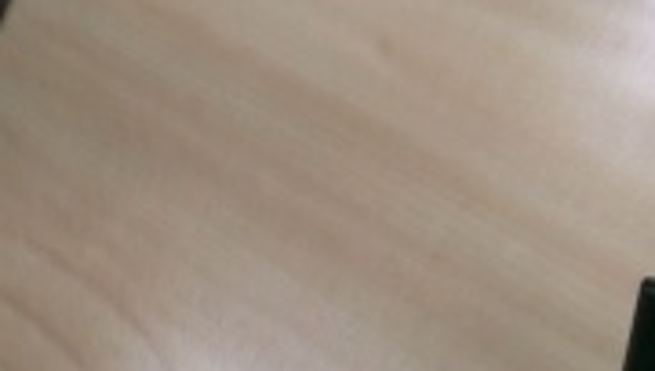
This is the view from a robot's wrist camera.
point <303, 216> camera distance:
180 mm
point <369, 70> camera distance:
207 mm
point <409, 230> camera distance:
182 mm
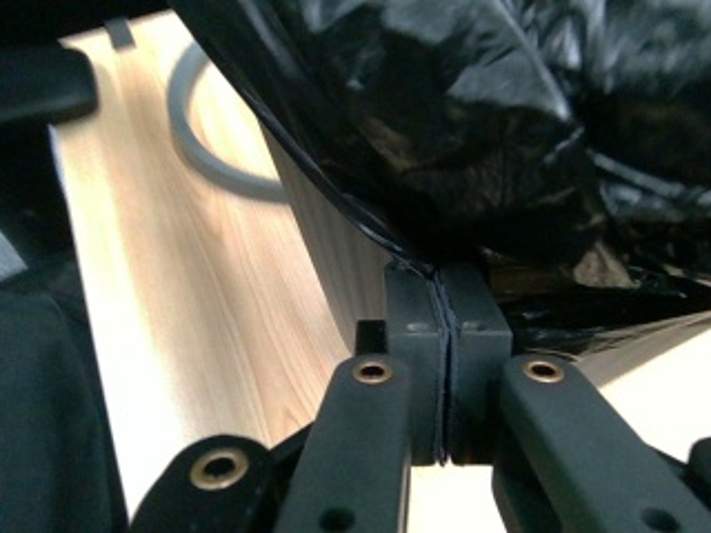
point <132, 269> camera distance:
355 mm
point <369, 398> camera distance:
66 mm
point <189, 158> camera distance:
403 mm
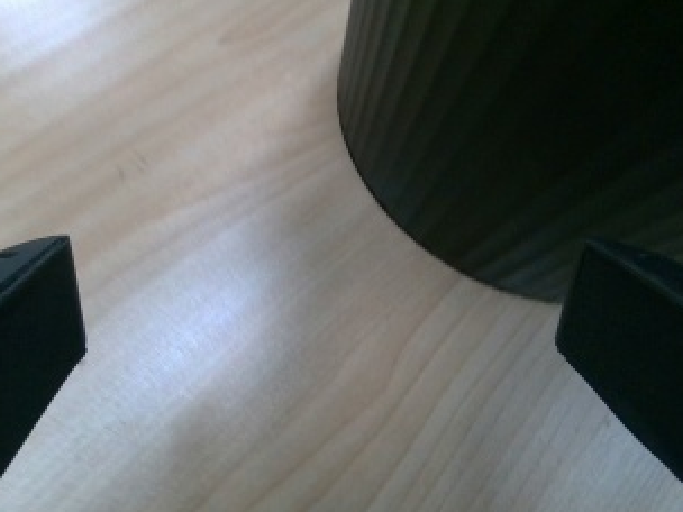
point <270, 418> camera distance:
175 mm
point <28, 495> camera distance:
151 mm
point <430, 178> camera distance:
180 mm
